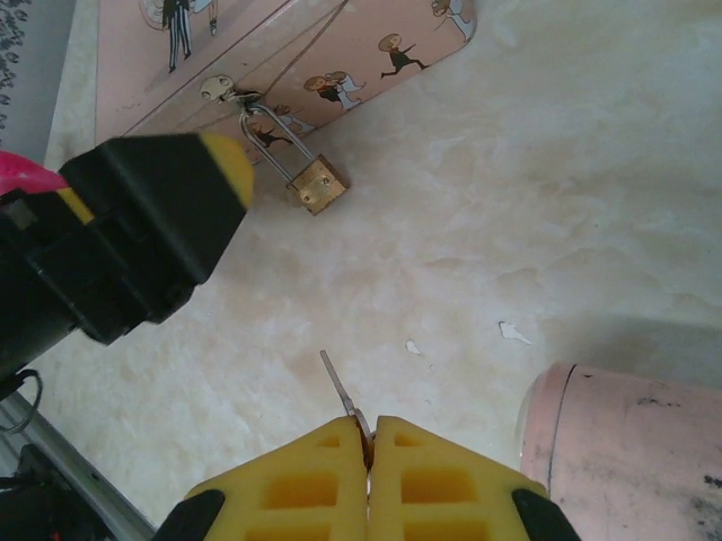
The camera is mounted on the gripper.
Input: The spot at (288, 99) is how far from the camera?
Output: 25.7cm
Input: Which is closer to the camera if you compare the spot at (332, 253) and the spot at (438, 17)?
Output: the spot at (438, 17)
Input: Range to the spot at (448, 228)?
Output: 22.9cm
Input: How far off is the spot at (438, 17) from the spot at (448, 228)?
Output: 10.3cm
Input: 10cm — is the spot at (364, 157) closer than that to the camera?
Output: no
